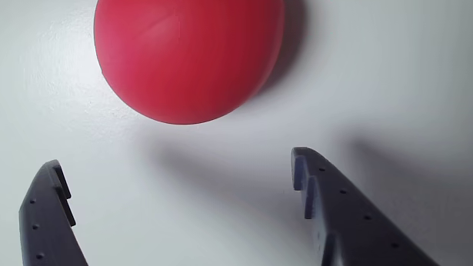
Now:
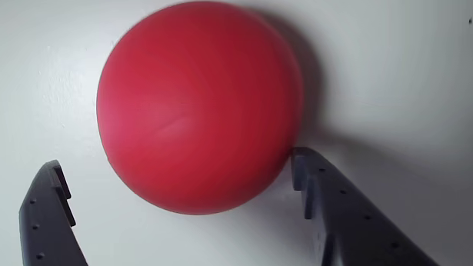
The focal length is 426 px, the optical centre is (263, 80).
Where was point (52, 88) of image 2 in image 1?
[54, 31]
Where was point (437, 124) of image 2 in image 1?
[417, 55]
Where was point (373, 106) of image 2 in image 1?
[353, 35]
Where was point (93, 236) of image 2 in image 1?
[87, 175]
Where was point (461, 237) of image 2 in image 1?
[451, 174]
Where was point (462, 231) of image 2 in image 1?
[452, 166]
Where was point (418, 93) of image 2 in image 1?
[396, 24]
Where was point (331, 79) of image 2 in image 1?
[312, 10]
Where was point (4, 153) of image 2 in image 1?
[5, 98]
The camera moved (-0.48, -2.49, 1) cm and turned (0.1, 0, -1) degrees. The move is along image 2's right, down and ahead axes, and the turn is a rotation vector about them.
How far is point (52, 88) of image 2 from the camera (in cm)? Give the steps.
Same point in image 1: (54, 31)
Lens distortion: too large to triangulate
Estimated depth ≈ 14.6 cm
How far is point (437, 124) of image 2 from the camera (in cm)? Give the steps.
Same point in image 1: (417, 55)
Lens distortion: too large to triangulate
Estimated depth ≈ 14.4 cm
